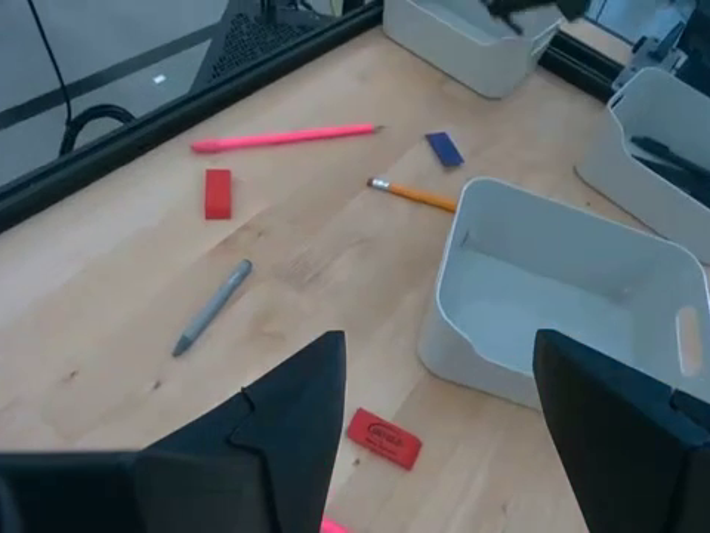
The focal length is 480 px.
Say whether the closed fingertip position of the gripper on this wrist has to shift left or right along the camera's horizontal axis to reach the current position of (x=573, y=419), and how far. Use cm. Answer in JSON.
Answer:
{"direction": "right", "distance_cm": 2.0}

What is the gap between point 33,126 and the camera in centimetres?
155.8

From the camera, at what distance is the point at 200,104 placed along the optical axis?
448mm

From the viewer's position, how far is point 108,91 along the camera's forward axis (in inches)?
67.04

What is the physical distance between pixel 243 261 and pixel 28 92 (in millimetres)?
1684

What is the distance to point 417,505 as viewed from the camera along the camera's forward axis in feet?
0.980

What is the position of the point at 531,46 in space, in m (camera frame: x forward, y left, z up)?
(0.496, -0.189, 0.235)

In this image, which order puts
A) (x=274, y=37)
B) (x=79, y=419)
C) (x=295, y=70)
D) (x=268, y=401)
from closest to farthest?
(x=268, y=401), (x=79, y=419), (x=295, y=70), (x=274, y=37)

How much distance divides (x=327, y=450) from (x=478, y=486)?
0.860 ft

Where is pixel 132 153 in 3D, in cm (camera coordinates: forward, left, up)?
(41.8, 18.5, 9.5)

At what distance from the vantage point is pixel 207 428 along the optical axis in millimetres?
65

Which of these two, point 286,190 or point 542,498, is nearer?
point 542,498

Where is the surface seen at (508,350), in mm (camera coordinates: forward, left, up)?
(367, -121, -66)

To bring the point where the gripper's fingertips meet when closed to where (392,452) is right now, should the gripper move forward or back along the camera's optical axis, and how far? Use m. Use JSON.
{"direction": "forward", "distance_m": 0.203}

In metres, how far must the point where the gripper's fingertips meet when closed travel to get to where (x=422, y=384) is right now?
0.248

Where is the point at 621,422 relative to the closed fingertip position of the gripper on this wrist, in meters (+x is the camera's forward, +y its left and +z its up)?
(-0.040, -0.020, -0.004)

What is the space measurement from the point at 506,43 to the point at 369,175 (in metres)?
0.213

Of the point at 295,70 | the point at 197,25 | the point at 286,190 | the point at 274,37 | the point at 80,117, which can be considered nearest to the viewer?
the point at 286,190

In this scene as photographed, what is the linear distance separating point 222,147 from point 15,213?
162 millimetres

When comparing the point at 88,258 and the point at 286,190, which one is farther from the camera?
the point at 286,190

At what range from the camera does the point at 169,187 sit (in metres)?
0.412

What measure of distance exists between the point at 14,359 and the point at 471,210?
32.9 centimetres

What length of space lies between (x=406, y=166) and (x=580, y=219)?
0.178 meters

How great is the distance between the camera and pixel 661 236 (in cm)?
44.6

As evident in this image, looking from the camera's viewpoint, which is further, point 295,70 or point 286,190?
point 295,70

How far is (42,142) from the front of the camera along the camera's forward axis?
1529 millimetres

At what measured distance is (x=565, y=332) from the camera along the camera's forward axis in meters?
0.383
